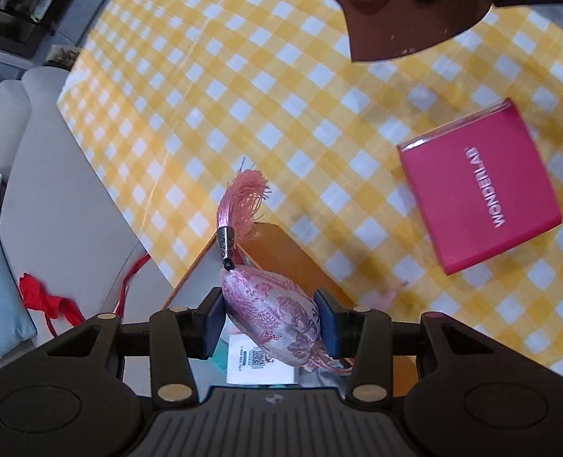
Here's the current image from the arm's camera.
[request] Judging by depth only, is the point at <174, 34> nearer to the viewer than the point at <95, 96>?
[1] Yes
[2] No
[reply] [1] Yes
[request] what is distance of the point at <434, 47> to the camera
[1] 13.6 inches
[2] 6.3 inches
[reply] [1] 13.6 inches
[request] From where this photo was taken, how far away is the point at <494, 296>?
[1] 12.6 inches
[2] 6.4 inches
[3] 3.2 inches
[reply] [1] 12.6 inches
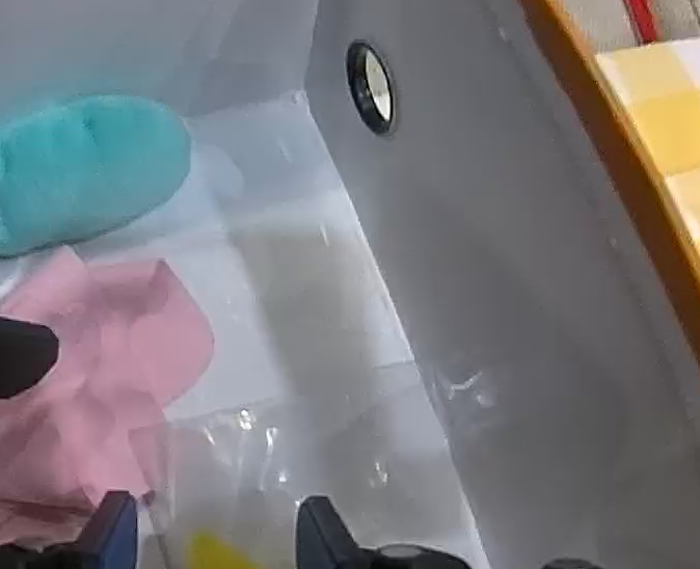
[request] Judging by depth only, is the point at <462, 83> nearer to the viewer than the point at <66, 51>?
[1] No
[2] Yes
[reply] [2] Yes
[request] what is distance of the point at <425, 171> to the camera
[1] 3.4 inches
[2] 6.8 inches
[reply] [2] 6.8 inches
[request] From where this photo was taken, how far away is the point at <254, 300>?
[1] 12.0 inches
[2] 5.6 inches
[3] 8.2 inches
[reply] [3] 8.2 inches
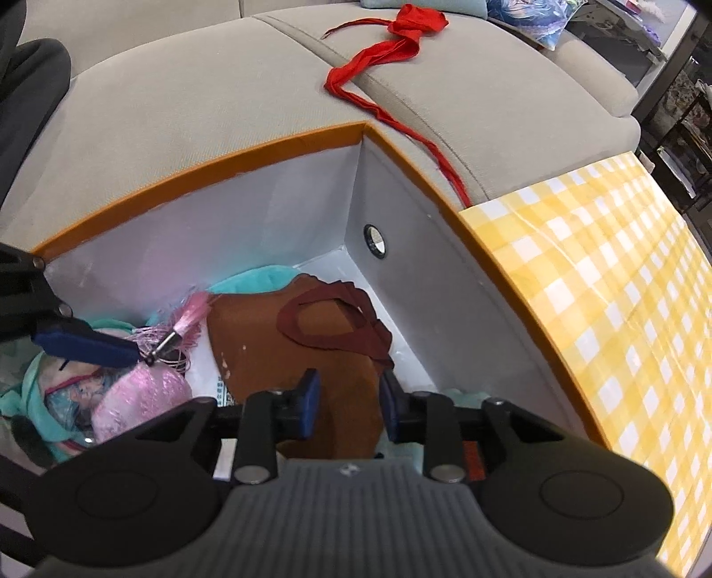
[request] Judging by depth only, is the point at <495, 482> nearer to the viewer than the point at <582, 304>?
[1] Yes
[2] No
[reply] [1] Yes
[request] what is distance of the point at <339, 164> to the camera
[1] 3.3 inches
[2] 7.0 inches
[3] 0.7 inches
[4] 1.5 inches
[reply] [2] 7.0 inches
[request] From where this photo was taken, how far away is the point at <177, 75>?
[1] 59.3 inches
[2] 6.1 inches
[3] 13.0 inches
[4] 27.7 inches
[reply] [3] 13.0 inches
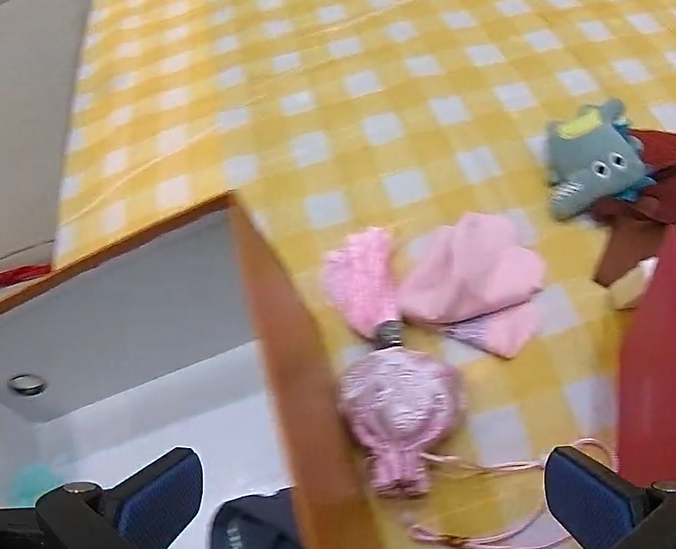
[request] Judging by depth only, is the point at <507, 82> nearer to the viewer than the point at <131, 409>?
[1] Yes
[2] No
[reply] [2] No
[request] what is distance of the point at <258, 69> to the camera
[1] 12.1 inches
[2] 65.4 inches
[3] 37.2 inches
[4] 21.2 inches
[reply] [4] 21.2 inches
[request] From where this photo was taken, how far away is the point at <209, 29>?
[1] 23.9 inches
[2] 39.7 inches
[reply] [1] 23.9 inches
